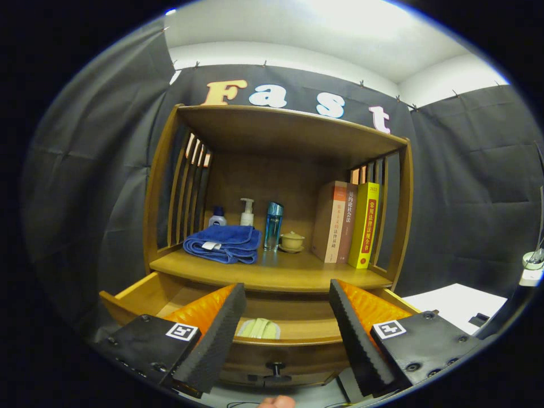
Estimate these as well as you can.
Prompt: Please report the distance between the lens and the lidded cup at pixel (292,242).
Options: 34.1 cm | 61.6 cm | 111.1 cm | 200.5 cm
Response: 61.6 cm

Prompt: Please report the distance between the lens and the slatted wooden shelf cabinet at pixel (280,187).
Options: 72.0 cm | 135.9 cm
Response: 72.0 cm

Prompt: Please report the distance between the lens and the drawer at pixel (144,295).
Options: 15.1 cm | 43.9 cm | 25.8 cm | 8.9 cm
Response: 25.8 cm

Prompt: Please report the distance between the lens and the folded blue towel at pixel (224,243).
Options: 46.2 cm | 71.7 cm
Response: 46.2 cm

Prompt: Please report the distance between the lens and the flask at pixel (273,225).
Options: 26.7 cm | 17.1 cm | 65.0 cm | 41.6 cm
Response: 65.0 cm

